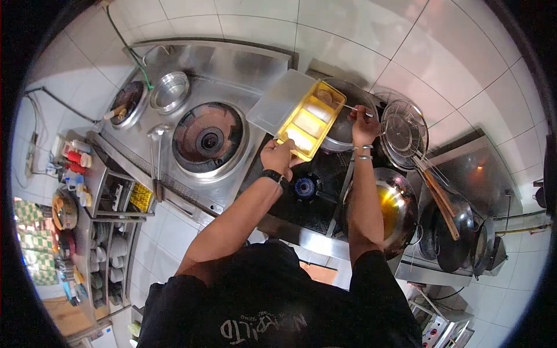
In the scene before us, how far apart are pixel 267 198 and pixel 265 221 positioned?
34.4cm

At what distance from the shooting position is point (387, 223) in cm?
68.3

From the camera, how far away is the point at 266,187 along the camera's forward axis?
368 mm

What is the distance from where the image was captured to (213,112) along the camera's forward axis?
0.84 m

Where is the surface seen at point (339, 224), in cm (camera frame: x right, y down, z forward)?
(22.4, 20.3, 69.2)

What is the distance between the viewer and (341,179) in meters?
0.74

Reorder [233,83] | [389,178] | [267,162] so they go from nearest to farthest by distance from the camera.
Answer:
[267,162] → [389,178] → [233,83]

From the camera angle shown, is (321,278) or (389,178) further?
(321,278)

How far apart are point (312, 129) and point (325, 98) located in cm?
11.5

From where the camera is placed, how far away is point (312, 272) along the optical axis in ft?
4.36

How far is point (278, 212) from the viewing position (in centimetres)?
69.7

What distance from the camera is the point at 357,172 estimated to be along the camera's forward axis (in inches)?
17.41

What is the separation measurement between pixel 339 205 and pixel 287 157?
1.396ft

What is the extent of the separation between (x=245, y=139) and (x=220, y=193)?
28.1 centimetres

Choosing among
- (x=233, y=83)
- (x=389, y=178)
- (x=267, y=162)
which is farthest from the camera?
(x=233, y=83)

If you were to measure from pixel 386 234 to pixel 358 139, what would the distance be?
509 mm

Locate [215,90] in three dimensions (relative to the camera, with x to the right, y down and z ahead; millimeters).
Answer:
(-402, -486, 889)

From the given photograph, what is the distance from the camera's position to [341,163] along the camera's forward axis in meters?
0.74

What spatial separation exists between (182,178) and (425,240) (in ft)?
4.49

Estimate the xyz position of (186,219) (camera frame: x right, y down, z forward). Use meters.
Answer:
(-0.863, 0.391, 1.353)

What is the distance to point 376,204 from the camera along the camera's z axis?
41.5cm

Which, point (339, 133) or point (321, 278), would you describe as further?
point (321, 278)
